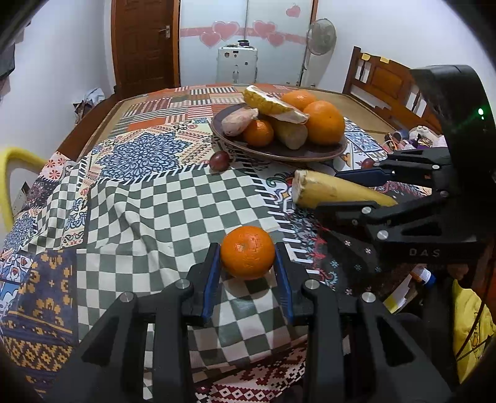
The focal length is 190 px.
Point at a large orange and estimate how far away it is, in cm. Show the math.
Position in the image: (247, 249)
Edges: (238, 227), (257, 278)
Apparent span = √((257 − 238)² + (278 − 227)²) = 54 px
Real span ≈ 3.2 cm
Distance from the camera = focal length × real span ÷ apparent span = 190 × 3.2 ÷ 54 = 11.3 cm
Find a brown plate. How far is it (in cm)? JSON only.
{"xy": [278, 147], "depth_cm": 22.8}
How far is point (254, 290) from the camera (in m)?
0.119
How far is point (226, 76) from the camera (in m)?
1.486
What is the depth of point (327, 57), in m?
1.453
